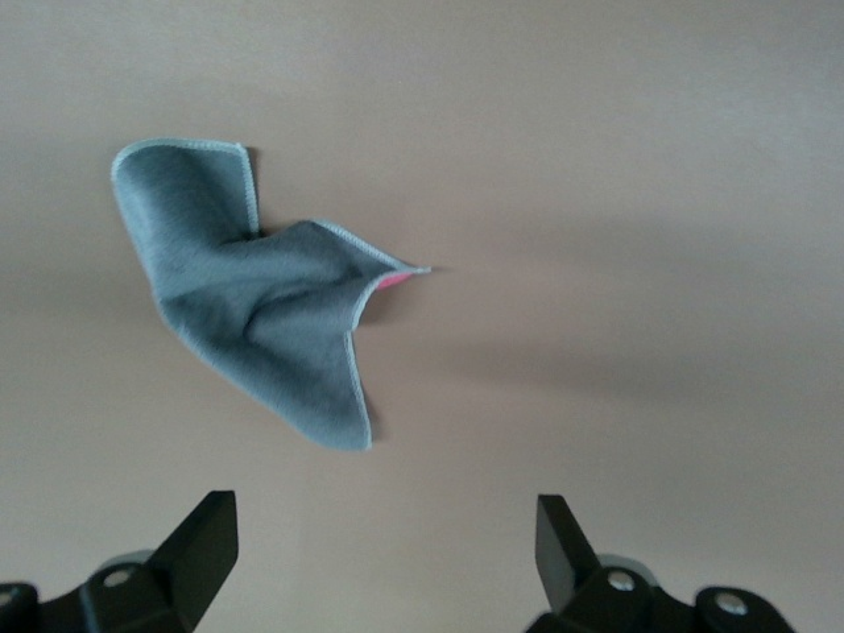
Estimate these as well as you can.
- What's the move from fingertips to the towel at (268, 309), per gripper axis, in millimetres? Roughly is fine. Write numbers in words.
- left: ninety-eight millimetres, up: forty-three millimetres and forward: two hundred three millimetres
